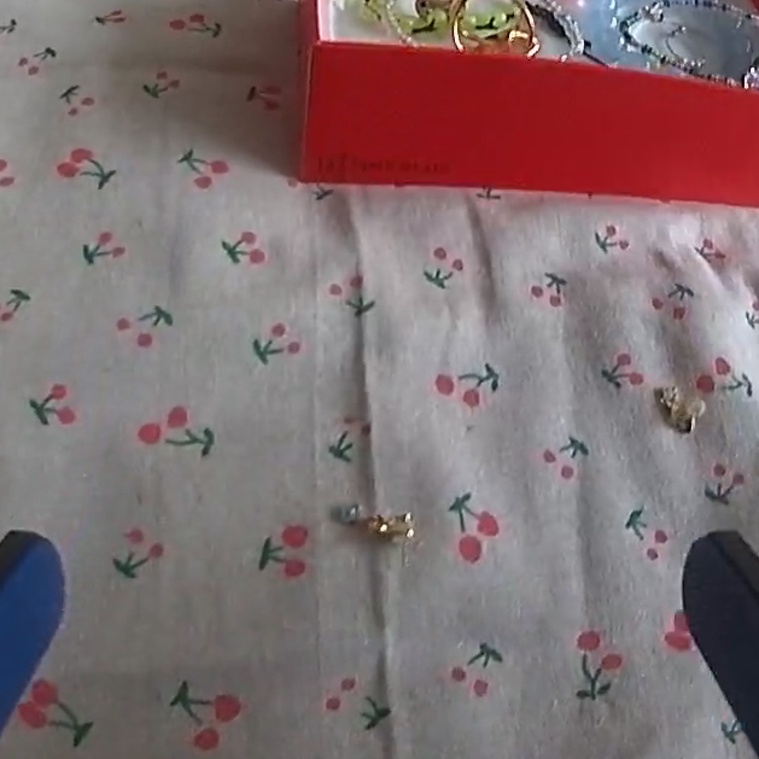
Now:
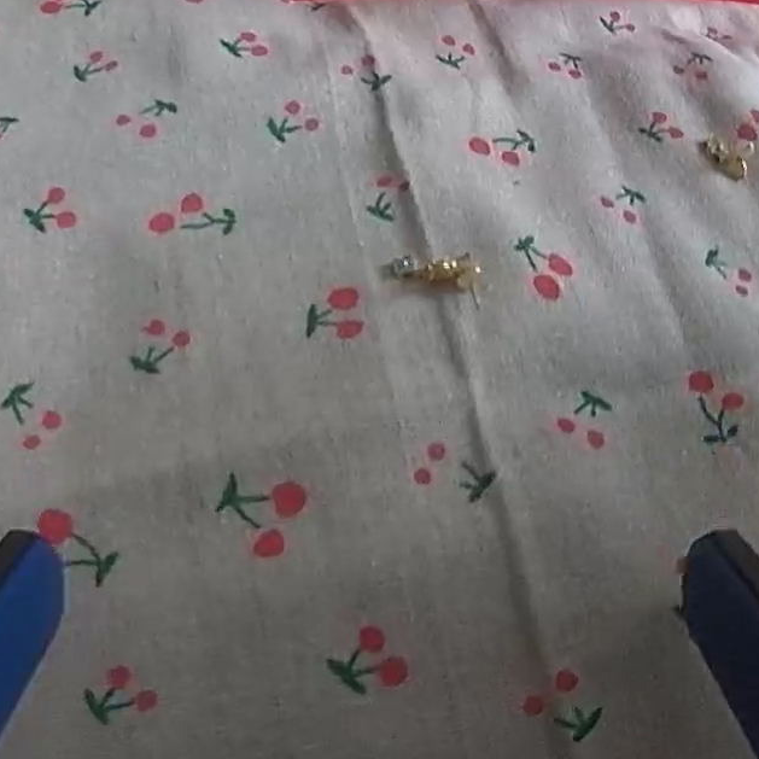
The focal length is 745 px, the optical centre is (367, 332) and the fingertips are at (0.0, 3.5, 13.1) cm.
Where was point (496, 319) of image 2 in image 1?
[418, 574]
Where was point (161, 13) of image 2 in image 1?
[169, 199]
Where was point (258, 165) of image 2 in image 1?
[240, 387]
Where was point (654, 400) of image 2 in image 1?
[542, 654]
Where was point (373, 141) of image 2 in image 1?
[347, 372]
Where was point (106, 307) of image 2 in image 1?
[95, 508]
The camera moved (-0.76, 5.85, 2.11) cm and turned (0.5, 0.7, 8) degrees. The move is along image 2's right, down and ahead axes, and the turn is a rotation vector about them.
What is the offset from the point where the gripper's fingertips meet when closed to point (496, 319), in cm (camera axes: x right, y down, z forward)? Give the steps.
Same point in image 1: (418, 574)
Lens distortion: small
Without the rotation = (418, 574) rotated by (-0.5, -0.7, -8) degrees = (443, 572)
Shift in y = 572 - 319 = 253 px
Pixels from centre = 572 - 332 = 240 px
Depth = (focal length × move down - pixels from centre × move ahead) / shift = (745 × 5.85 - 240 × 2.11) / 253 = (4358.25 - 506.4) / 253 = 3851.85 / 253 = 15.2 cm
Right of the camera = (x - centre x) × depth / focal length = (496 - 367) × 15.2 / 745 = 2.6 cm
Down from the camera = (y - centre y) × depth / focal length = (319 - 332) × 15.2 / 745 = -0.3 cm
From the fingertips = (right, down, depth) - fingertips = (2.6, -0.3, 15.2) - (0.0, 3.5, 13.1) = (2.6, -3.8, 2.1) cm
Between the fingers? no
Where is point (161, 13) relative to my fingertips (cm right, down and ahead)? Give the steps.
Same point in image 1: (169, 199)
Lens distortion: too large to triangulate
Estimated depth ≈ 18.7 cm
Right of the camera ≈ -5.7 cm
Down from the camera ≈ -8.8 cm
From the fingertips = (right, down, depth) - fingertips = (-5.7, -8.8, 18.7) - (0.0, 3.5, 13.1) = (-5.7, -12.3, 5.6) cm
Between the fingers? no
